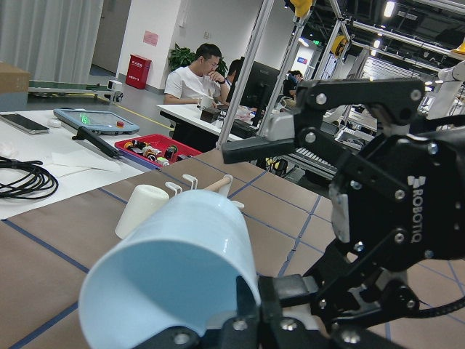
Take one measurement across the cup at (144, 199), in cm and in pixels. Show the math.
True size ≈ 8.4 cm
Edge pixels: (118, 222), (159, 187)
Apparent size = √((159 − 118)² + (222 − 187)²) = 54 px
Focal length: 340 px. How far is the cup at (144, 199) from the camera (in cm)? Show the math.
Depth = focal length × true size ÷ apparent size = 340 × 8.4 ÷ 54 = 52.9 cm
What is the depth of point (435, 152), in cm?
17.0
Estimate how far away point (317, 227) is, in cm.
104.1
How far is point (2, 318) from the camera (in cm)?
43.4
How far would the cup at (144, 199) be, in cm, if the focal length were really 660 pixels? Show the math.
Depth = focal length × true size ÷ apparent size = 660 × 8.4 ÷ 54 = 102.7 cm
